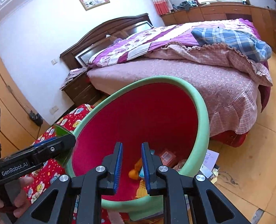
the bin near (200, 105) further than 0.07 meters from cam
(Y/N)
Y.
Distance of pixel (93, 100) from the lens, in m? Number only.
1.8
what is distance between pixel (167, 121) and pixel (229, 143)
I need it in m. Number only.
0.4
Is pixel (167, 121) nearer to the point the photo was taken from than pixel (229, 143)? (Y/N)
Y.
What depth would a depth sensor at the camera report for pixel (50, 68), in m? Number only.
1.5
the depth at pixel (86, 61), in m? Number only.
1.7
